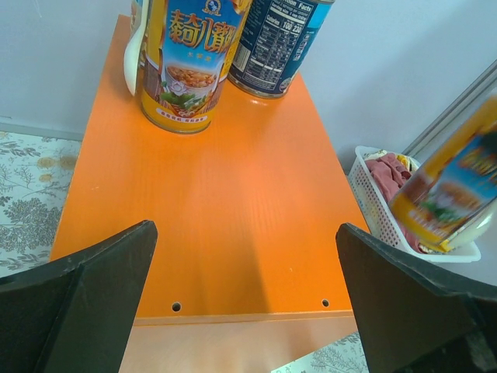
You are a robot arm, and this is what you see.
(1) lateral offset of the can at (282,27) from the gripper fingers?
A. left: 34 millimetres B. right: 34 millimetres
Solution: B
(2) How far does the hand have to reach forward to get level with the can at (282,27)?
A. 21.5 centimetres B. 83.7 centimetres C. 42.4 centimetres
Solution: A
